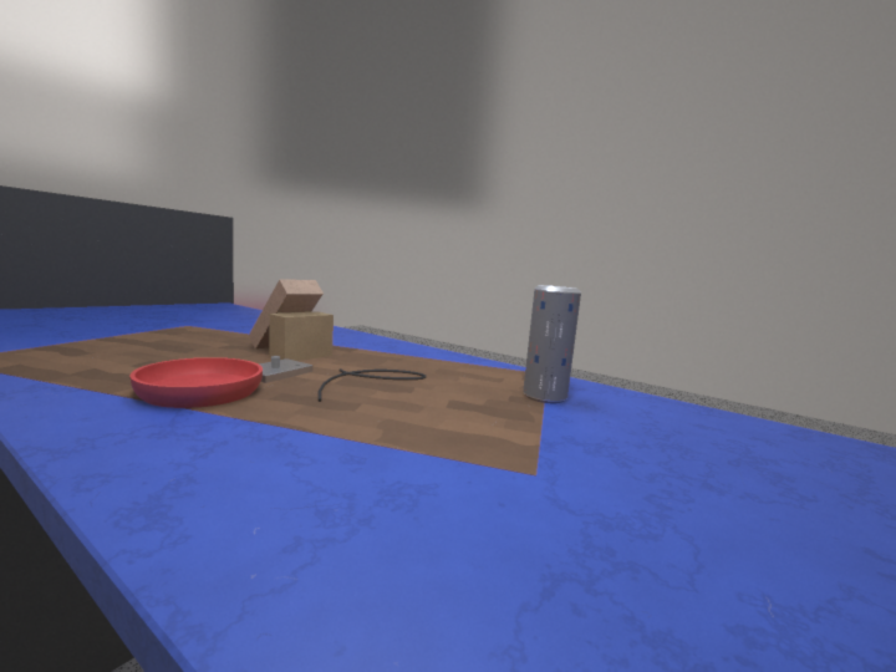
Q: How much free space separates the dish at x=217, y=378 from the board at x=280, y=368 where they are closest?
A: 0.6 centimeters
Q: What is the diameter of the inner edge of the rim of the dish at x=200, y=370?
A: 10.9 centimeters
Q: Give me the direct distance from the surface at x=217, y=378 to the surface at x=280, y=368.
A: 7.0 centimeters
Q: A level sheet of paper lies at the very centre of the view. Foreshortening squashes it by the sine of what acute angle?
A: 10 degrees
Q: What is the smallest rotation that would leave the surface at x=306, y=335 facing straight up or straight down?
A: 90 degrees
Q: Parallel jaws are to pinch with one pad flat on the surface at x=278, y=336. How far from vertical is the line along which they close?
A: 90 degrees
